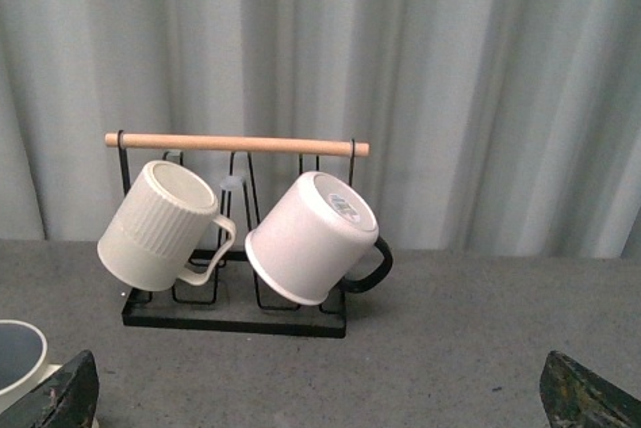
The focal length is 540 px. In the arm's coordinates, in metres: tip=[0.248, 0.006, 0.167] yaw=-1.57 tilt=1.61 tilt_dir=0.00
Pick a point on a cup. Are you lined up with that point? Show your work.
Cup: pixel (165, 213)
Where the gripper would land, going straight down: below the image
Error right in the image ≈ -0.096 m
Error up in the image ≈ 0.339 m
Image right, in the arm's axes = (cos(yaw), sin(yaw)) = (cos(-1.57), sin(-1.57)) = (0.001, -1.000)
Image up, in the arm's axes = (-sin(yaw), cos(yaw)) = (1.000, 0.001)
Move = error right × image right + error up × image up = -0.096 × (0.001, -1.000) + 0.339 × (1.000, 0.001) = (0.339, 0.096) m
Goal = tip + move = (0.248, 0.006) + (0.339, 0.096) = (0.587, 0.102) m
Length of the move = √(0.339² + 0.096²) = 0.352 m
Lined up (within 0.02 m)? 0.352 ≥ 0.02, so no
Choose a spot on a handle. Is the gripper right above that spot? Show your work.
Handle: pixel (190, 276)
Where the gripper would land, going straight down: below the image
Error right in the image ≈ -0.086 m
Error up in the image ≈ 0.368 m
Image right, in the arm's axes = (cos(yaw), sin(yaw)) = (cos(-1.57), sin(-1.57)) = (0.001, -1.000)
Image up, in the arm's axes = (-sin(yaw), cos(yaw)) = (1.000, 0.001)
Move = error right × image right + error up × image up = -0.086 × (0.001, -1.000) + 0.368 × (1.000, 0.001) = (0.368, 0.086) m
Goal = tip + move = (0.248, 0.006) + (0.368, 0.086) = (0.616, 0.092) m
Length of the move = √(0.368² + 0.086²) = 0.378 m
Lined up (within 0.02 m)? 0.378 ≥ 0.02, so no
